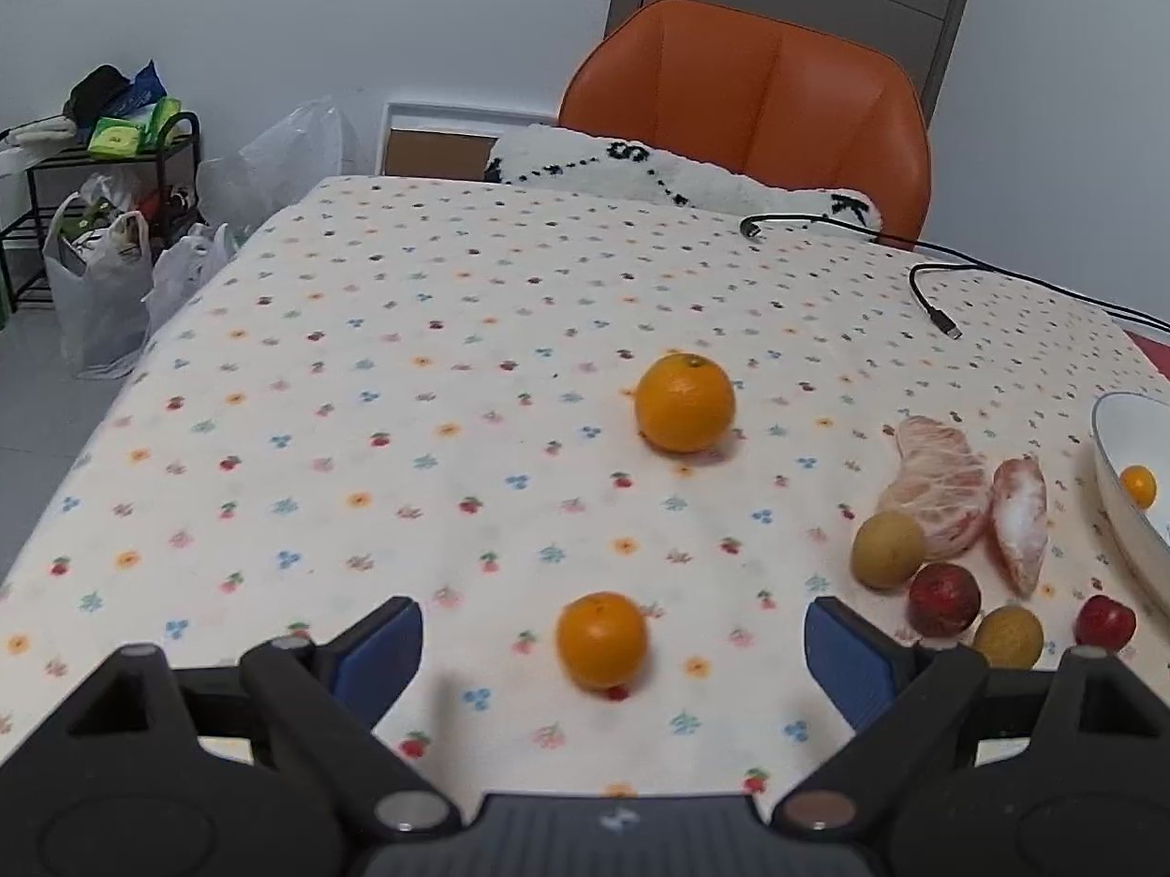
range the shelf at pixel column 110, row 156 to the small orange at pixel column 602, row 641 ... 173 centimeters
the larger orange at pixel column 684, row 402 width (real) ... 4 centimeters
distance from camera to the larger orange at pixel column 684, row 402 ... 26 centimeters
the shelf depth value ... 121 centimeters
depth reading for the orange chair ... 83 centimeters
